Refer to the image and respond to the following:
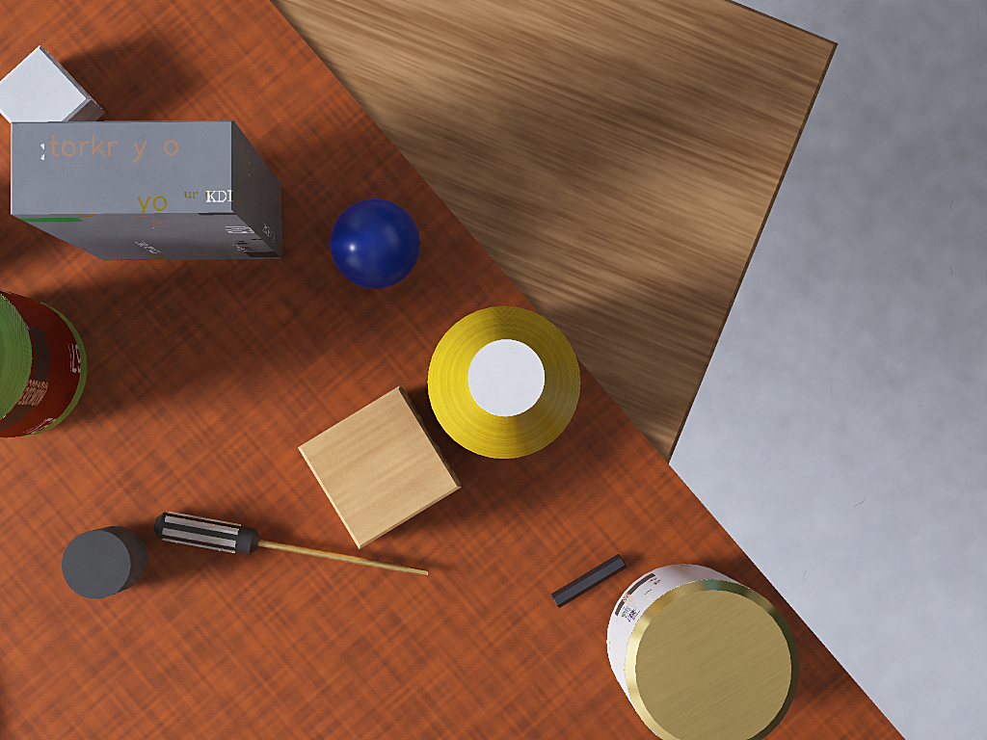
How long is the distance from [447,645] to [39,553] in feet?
0.662

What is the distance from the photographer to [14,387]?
741 millimetres

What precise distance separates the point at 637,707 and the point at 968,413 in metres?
1.087

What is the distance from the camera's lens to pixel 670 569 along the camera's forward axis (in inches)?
32.92

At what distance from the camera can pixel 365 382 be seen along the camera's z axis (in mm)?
868

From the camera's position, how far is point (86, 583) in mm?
820

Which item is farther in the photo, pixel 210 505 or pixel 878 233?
pixel 878 233

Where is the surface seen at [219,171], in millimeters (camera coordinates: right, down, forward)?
(-106, -77, 695)

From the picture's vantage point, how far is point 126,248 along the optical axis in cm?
81.5

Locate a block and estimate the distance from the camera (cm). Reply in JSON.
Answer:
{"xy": [380, 466], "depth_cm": 81.2}

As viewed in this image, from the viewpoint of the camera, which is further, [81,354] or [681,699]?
[81,354]

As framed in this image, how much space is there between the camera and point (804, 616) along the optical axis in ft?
5.741

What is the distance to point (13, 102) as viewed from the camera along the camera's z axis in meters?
0.836

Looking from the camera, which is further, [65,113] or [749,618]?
[65,113]

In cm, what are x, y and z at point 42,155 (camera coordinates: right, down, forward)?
(-17.5, -8.3, 69.5)

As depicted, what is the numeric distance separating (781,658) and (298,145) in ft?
1.108

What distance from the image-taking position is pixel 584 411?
0.868 metres
